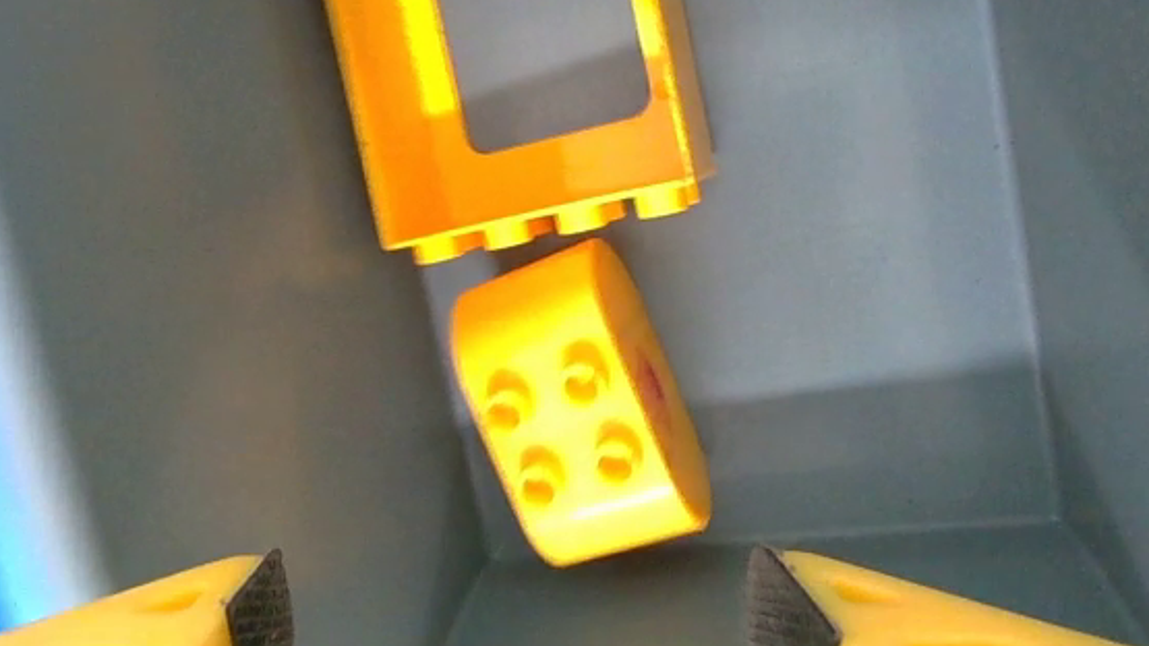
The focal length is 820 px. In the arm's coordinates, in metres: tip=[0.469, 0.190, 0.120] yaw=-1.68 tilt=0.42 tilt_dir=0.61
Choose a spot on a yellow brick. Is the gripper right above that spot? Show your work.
Yellow brick: pixel (568, 386)
Going straight down, the gripper lands at: (609, 428)
Gap right in the image ~ -0.008 m
Gap up in the image ~ 0.007 m
Image right, in the arm's axes = (cos(yaw), sin(yaw)) = (cos(-1.68), sin(-1.68)) = (-0.109, -0.994)
Image up, in the arm's axes = (-sin(yaw), cos(yaw)) = (0.994, -0.109)
Move = gap right * image right + gap up * image up = -0.008 * (-0.109, -0.994) + 0.007 * (0.994, -0.109) = (0.008, 0.007) m
Target = tip + move = (0.469, 0.190) + (0.008, 0.007) = (0.477, 0.197) m
Length of the move = sqrt(0.008**2 + 0.007**2) = 0.011 m
Lined up (within 0.02 m)? 0.011 < 0.02, so yes
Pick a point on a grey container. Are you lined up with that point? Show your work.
Grey container: pixel (909, 299)
Going straight down, the gripper lands at: (609, 428)
Gap right in the image ~ 0.057 m
Gap up in the image ~ 0.020 m
Image right, in the arm's axes = (cos(yaw), sin(yaw)) = (cos(-1.68), sin(-1.68)) = (-0.109, -0.994)
Image up, in the arm's axes = (-sin(yaw), cos(yaw)) = (0.994, -0.109)
Move = gap right * image right + gap up * image up = 0.057 * (-0.109, -0.994) + 0.020 * (0.994, -0.109) = (0.014, -0.059) m
Target = tip + move = (0.469, 0.190) + (0.014, -0.059) = (0.483, 0.131) m
Length of the move = sqrt(0.014**2 + (-0.059)**2) = 0.061 m
Lined up (within 0.02 m)? 0.061 >= 0.02, so no
